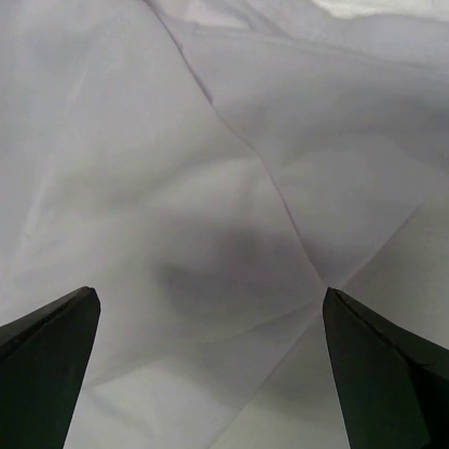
Looking at this photo, what's the depth of the cloth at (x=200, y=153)?
0.178 m
How far must I translate sideways so my jaws align with the cloth?
left by 0.006 m
